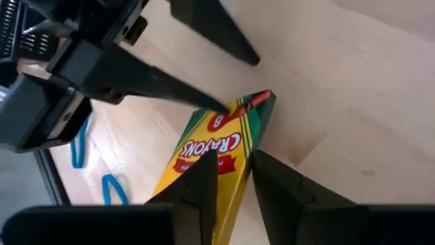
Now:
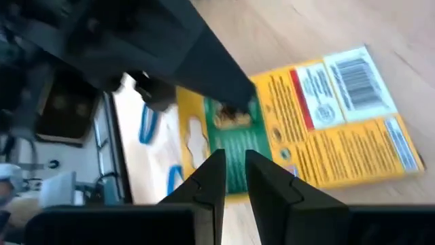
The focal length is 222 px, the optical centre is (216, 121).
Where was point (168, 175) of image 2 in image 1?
[102, 186]
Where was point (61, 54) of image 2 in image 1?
moved
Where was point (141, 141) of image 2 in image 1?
[74, 165]
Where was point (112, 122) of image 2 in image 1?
[46, 159]
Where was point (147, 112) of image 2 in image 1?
[76, 139]
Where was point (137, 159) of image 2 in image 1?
[75, 185]
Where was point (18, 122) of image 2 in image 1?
moved
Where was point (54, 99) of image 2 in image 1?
moved
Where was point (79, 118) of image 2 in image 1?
moved
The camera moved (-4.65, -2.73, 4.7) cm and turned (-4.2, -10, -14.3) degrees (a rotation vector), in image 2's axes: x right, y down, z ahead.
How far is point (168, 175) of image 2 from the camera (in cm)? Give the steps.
Match in image 1: (102, 186)
Lens distortion: small
With the camera's turn undone = (102, 186) rotated by (4.2, 10, 14.3) degrees = (139, 142)
Shift in y = 142 − 175 = -33 px
Pixels from centre = 142 − 121 = 21 px
Depth = (focal length × move down − pixels from centre × move ahead) ÷ shift = (222 × (-2.73) − 21 × 4.7) ÷ (-33) = (-606.06 − 98.7) ÷ (-33) = -704.76 ÷ (-33) = 21.4 cm
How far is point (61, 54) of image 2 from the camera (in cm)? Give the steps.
Match in image 1: it moved, so can't triangulate
Estimated depth ≈ 8.7 cm
